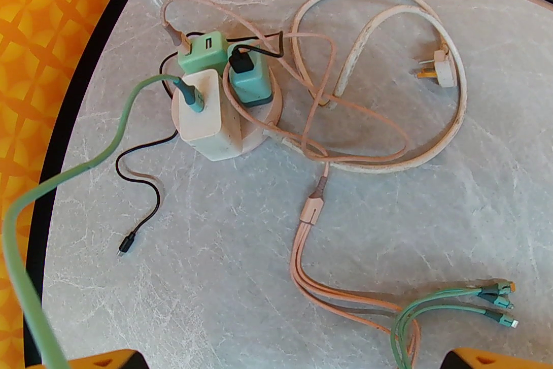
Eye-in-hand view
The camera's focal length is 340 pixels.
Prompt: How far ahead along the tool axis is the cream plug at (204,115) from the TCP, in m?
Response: 0.170 m

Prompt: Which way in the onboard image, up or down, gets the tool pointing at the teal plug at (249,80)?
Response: Up

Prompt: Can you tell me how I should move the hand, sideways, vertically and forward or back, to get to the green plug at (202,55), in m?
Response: 0.050 m to the left, then 0.072 m up, then 0.209 m forward

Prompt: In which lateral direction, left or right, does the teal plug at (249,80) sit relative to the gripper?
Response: Left

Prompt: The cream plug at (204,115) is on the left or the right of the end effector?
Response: Left

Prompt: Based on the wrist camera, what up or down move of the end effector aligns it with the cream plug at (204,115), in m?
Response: 0.031 m up

